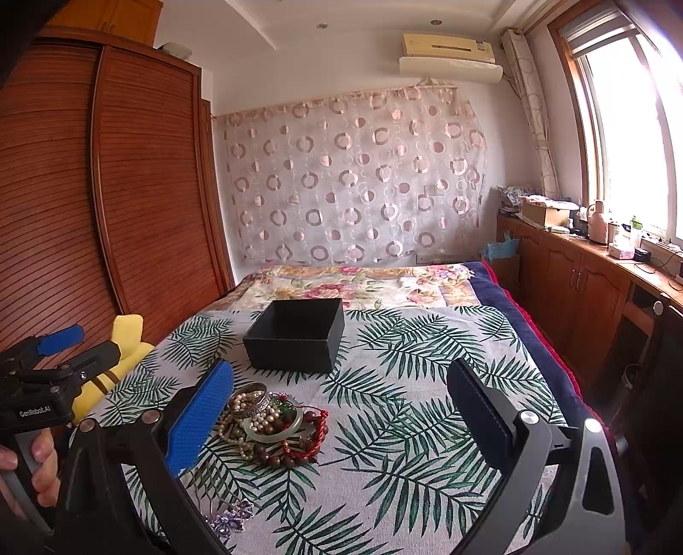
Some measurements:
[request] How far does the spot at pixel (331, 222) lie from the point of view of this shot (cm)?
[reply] 222
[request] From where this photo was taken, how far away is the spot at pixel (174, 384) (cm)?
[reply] 35
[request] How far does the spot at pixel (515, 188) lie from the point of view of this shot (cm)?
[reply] 175
